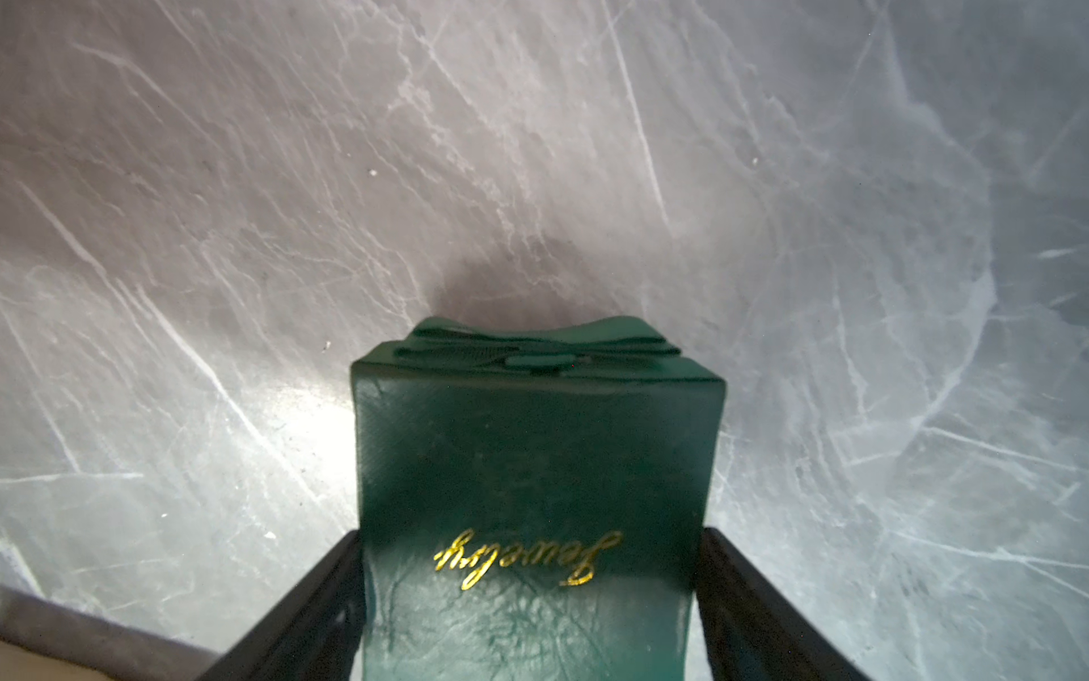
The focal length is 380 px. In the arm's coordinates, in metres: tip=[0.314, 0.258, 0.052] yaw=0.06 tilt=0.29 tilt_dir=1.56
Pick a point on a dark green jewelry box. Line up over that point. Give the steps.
Dark green jewelry box: at (539, 443)
Spot straight below the gripper: (535, 550)
Offset right in the picture ~ 0.000 m
Offset up in the picture ~ 0.028 m
Picture right, in the arm's axes = (cos(yaw), sin(yaw)) = (cos(0.06), sin(0.06)) = (0.998, 0.060)
Picture up, in the arm's axes = (-sin(yaw), cos(yaw)) = (-0.060, 0.998)
Move = offset right * picture right + offset up * picture up = 0.000 * (0.998, 0.060) + 0.028 * (-0.060, 0.998) = (-0.002, 0.028) m
Target = tip + move = (0.314, 0.258) + (-0.002, 0.028) = (0.312, 0.286) m
Distance to move = sqrt((-0.002)**2 + 0.028**2) = 0.028 m
Lined up already (within 0.02 m)? 0.028 >= 0.02, so no
